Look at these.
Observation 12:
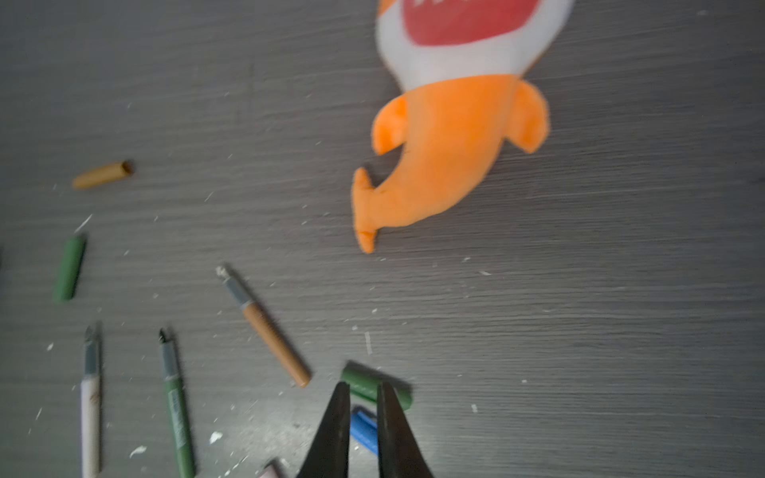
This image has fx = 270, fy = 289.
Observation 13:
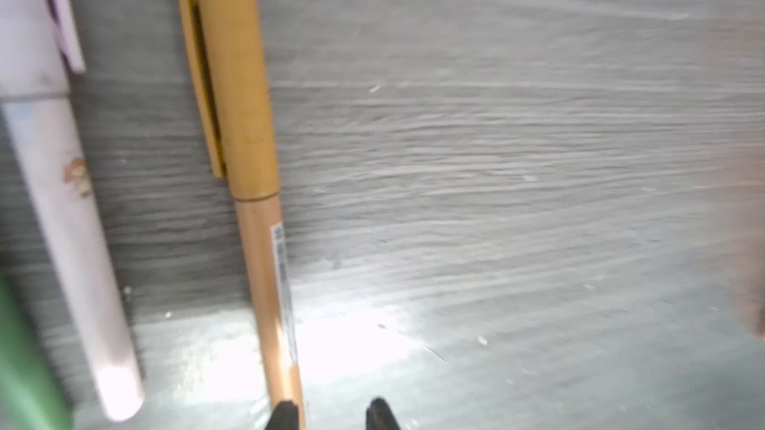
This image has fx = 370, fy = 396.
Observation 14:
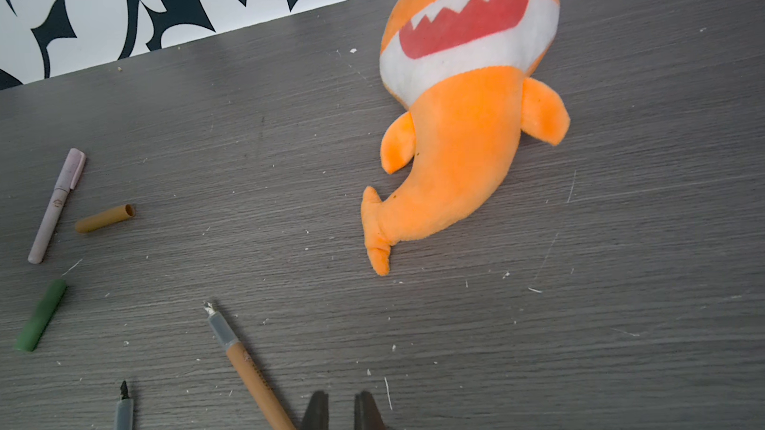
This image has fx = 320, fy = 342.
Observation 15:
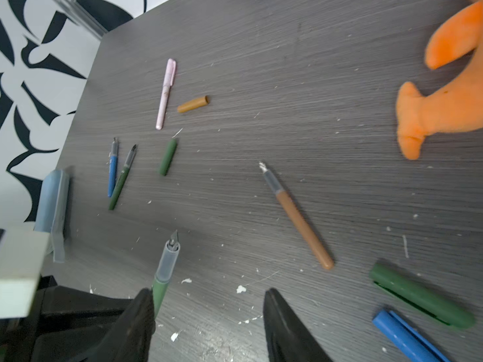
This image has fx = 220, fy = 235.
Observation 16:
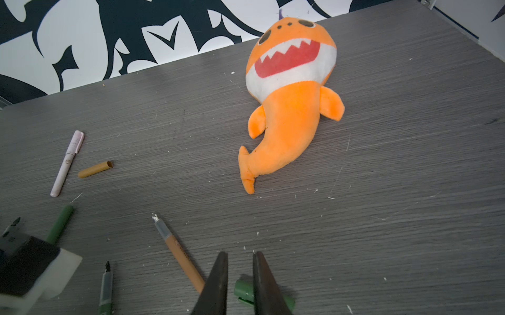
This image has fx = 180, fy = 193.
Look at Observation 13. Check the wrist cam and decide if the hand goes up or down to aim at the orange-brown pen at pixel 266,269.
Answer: up
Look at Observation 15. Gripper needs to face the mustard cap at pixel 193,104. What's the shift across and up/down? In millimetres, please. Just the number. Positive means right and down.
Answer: -22, -19
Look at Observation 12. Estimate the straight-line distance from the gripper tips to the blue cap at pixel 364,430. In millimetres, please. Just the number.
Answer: 142
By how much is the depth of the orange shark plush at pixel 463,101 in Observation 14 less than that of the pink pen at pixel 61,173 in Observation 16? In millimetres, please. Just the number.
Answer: 122
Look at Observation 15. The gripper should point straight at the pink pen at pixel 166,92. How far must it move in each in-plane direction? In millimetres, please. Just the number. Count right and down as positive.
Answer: -75, -27
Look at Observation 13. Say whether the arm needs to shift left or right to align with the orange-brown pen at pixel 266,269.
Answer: left
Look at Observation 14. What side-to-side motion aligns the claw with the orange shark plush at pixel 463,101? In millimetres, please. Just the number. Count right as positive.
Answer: 79
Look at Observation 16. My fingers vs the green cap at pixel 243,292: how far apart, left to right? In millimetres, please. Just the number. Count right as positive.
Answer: 4
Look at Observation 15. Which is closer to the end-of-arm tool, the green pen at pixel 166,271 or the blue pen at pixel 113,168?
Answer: green pen
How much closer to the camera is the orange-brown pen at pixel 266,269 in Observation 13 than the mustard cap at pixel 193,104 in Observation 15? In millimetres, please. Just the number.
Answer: 257
